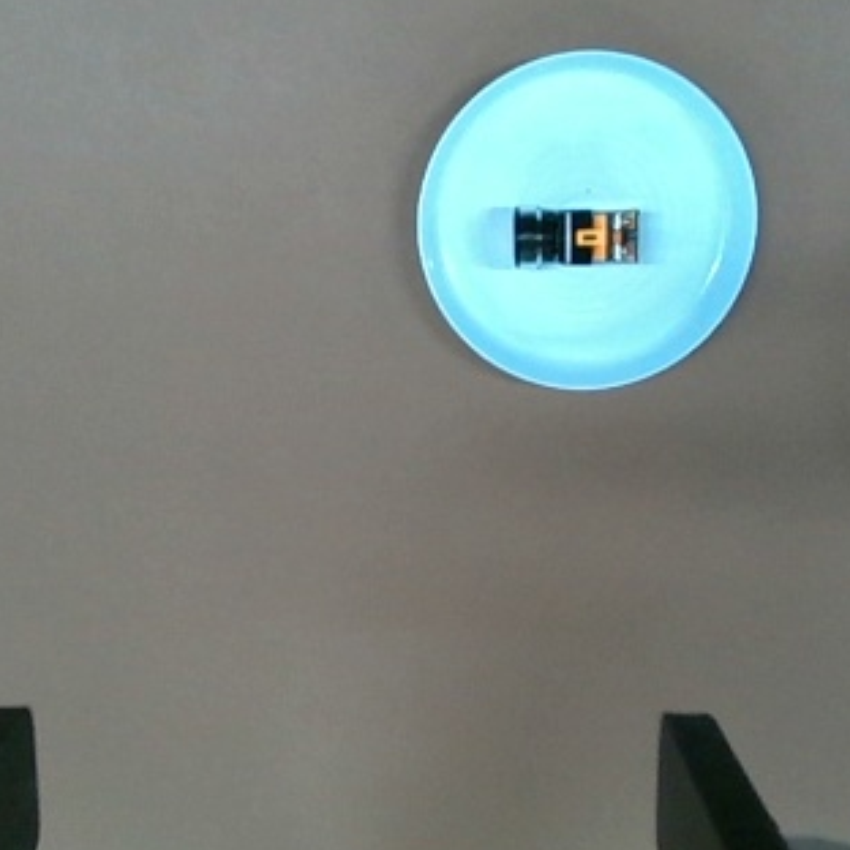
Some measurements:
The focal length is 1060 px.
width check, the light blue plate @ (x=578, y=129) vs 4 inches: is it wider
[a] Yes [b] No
a
